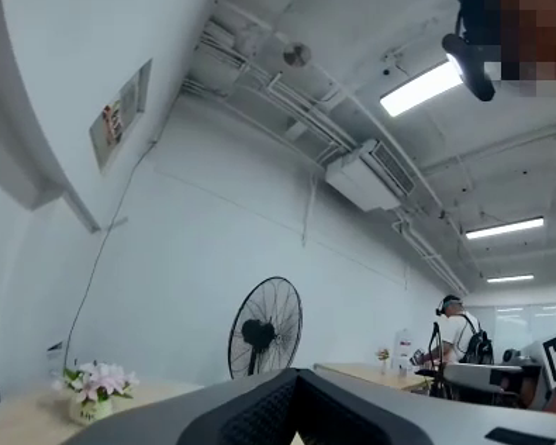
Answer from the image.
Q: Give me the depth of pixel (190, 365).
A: 1457 millimetres
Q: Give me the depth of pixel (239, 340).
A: 1236 millimetres
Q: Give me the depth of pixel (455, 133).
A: 2065 millimetres
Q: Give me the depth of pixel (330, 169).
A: 2711 millimetres
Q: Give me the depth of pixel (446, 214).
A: 2628 millimetres
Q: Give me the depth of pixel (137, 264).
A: 1494 millimetres
